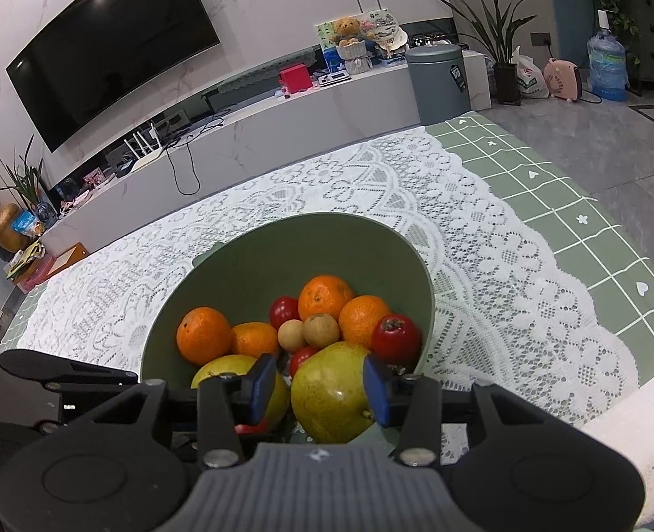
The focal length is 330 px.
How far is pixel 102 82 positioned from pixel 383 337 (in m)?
1.922

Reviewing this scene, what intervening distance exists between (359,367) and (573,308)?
185mm

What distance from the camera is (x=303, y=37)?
1416 millimetres

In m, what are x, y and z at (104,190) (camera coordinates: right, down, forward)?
(-1.244, -0.439, 1.549)

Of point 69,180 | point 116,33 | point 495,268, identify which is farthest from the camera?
point 69,180

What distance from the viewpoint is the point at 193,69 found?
1.428 metres

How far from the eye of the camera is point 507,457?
4.9cm

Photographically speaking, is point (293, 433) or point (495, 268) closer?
point (293, 433)

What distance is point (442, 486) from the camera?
44 mm

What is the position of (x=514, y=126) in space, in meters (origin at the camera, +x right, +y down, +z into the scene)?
(0.884, -0.666, 1.307)

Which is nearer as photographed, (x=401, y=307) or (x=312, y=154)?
(x=401, y=307)

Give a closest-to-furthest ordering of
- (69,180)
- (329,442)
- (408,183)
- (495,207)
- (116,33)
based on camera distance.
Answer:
(329,442) → (495,207) → (408,183) → (116,33) → (69,180)

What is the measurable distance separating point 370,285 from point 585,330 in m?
0.178

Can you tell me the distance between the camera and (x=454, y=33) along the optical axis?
142.7 centimetres

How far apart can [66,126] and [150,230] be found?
62.54 inches

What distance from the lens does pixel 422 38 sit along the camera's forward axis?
4.671 feet

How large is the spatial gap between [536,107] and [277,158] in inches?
56.01

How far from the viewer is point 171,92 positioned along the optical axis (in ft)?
4.880

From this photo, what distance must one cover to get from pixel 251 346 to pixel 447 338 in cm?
14.8

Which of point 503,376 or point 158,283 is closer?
point 503,376

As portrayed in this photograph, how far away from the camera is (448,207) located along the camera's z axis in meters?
0.351

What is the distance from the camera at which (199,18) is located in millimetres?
1190

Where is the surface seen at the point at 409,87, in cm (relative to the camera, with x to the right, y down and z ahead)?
(38.7, -84.4, 138.9)
